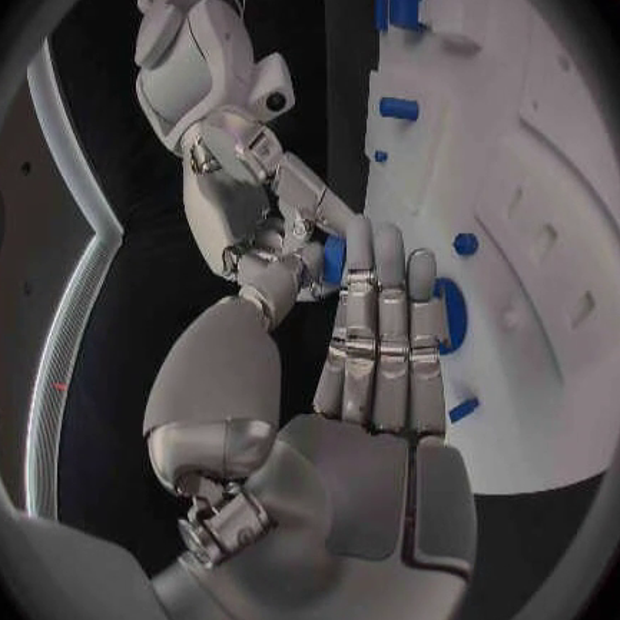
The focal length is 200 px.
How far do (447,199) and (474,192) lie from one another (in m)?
0.036

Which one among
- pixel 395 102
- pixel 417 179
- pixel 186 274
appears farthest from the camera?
pixel 186 274

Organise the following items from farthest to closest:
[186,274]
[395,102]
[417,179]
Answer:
[186,274] > [417,179] > [395,102]

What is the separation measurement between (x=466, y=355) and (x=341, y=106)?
497mm

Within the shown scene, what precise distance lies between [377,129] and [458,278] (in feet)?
0.628

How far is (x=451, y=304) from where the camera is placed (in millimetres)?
153

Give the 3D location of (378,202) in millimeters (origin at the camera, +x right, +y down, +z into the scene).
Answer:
(113, -141, 294)

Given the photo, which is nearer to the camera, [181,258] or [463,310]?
[463,310]

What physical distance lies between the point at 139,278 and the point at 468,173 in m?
1.499

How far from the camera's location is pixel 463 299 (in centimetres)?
14.3

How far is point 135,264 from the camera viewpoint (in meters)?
1.045

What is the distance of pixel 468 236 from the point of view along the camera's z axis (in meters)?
0.121

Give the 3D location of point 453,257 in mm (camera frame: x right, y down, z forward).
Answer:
(132, -38, 150)

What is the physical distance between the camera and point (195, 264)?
96.8 cm

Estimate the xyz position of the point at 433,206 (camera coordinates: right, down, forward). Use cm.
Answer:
(12.4, -8.2, 16.5)

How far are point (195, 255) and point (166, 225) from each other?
0.551 meters

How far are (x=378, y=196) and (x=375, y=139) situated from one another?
7.7 centimetres

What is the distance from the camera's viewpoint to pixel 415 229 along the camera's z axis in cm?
20.6

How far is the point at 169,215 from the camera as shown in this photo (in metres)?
1.269

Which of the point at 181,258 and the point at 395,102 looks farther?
the point at 181,258

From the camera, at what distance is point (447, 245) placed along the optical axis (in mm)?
156

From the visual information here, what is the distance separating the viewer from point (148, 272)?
0.985 metres
